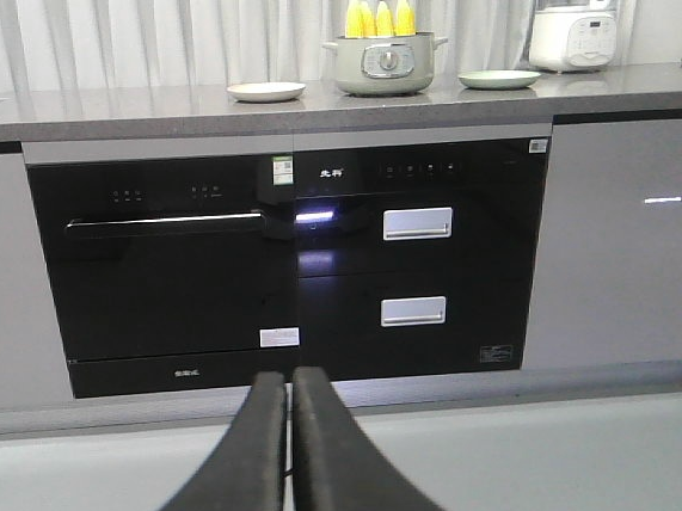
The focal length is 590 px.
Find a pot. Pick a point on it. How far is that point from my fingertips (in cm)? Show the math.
Where the fingertips would meet: at (287, 410), depth ≈ 12.0 cm
Pot: at (380, 65), depth ≈ 134.8 cm
Ahead = object depth - fingertip depth = 134.8 - 12.0 = 122.8 cm
Right of the fingertips ≈ 21.3 cm
Down from the fingertips ≈ -48.0 cm
Straight-line distance = √(ahead² + right² + down²) = √(122.8² + 21.3² + (-48.0)²) = 133.6 cm
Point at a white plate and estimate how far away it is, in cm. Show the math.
Position in the image: (271, 90)
Opposite edges: (228, 92), (301, 92)
Size in the image = 301 - 228 = 73 px
True size ≈ 17.4 cm
Depth = focal length · true size / size in the image = 590 · 17.4 / 73 = 140.6 cm
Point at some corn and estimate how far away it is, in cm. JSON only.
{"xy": [383, 20], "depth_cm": 149.7}
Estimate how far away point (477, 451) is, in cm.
144.8
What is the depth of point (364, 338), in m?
1.52
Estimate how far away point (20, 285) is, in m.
1.38
